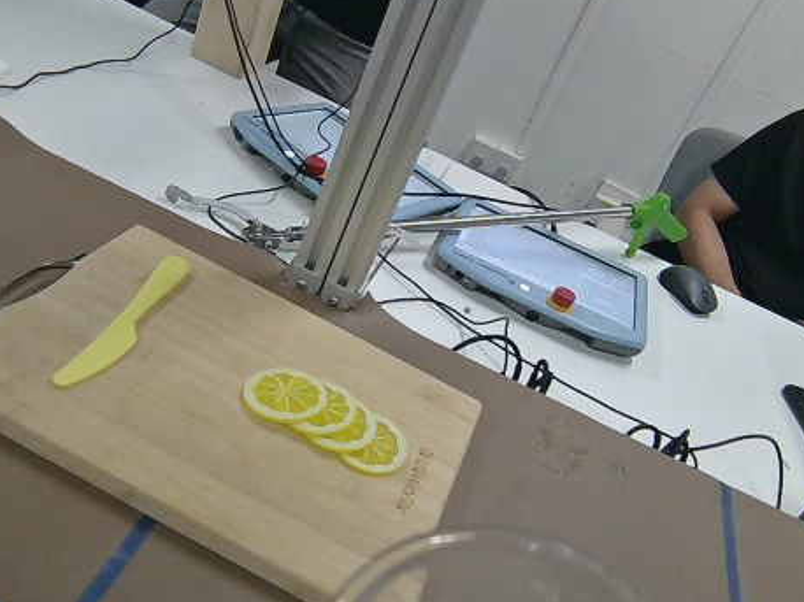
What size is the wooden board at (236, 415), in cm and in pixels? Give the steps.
Real size ≈ 32.0 cm
Edges: (25, 300), (435, 525)
Size in pixels = √((435 - 25)² + (525 - 300)²) = 468 px
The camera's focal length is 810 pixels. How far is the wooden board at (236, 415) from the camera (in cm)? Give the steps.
Distance from the camera = focal length · real size / size in pixels = 810 · 32.0 / 468 = 55.4 cm
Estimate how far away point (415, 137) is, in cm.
62.6
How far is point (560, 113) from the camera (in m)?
2.504
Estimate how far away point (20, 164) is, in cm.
72.1
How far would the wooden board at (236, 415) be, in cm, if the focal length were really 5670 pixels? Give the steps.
Distance from the camera = focal length · real size / size in pixels = 5670 · 32.0 / 468 = 387.7 cm
